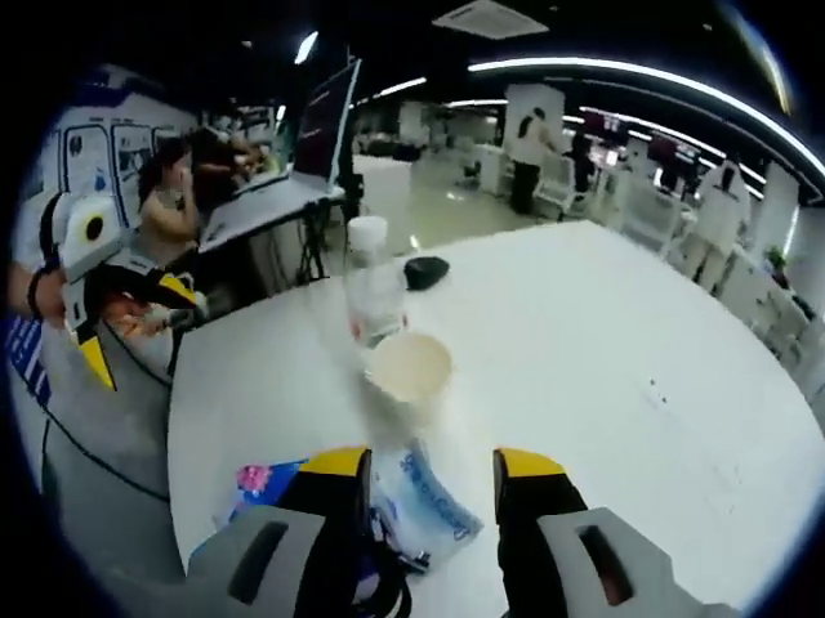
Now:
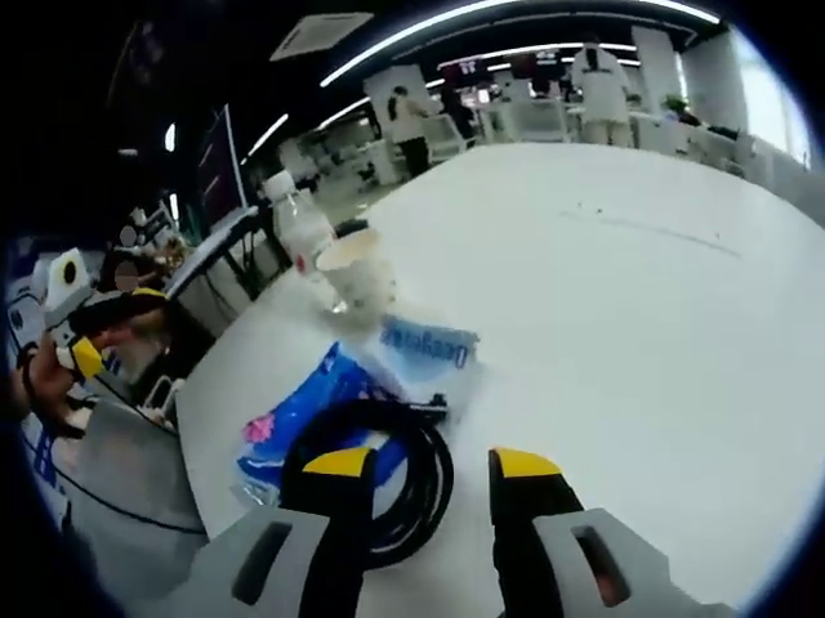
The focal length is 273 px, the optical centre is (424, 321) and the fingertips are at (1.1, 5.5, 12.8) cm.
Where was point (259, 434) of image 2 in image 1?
[253, 483]
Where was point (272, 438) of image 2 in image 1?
[264, 493]
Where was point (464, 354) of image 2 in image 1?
[465, 532]
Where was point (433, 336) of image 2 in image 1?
[448, 505]
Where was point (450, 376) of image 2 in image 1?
[445, 538]
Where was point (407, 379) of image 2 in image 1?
[409, 519]
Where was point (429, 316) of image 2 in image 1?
[452, 473]
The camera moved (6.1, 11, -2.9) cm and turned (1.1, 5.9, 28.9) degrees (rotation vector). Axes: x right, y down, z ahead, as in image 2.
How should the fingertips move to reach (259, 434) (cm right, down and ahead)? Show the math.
In image 1: (253, 483)
Lens distortion: too large to triangulate
Depth by eye ≈ 18.7 cm
Right of the camera ≈ -14.0 cm
Down from the camera ≈ 9.6 cm
Offset = (right, down, depth) − fingertips = (-14.0, 9.6, 18.7) − (1.1, 5.5, 12.8) = (-15.1, 4.1, 5.9) cm
Is that point where the fingertips would close? no
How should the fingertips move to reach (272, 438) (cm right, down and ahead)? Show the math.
In image 1: (264, 493)
Lens distortion: too large to triangulate
Depth by eye ≈ 18.0 cm
Right of the camera ≈ -12.2 cm
Down from the camera ≈ 9.4 cm
Offset = (right, down, depth) − fingertips = (-12.2, 9.4, 18.0) − (1.1, 5.5, 12.8) = (-13.3, 3.9, 5.2) cm
Is that point where the fingertips would close? no
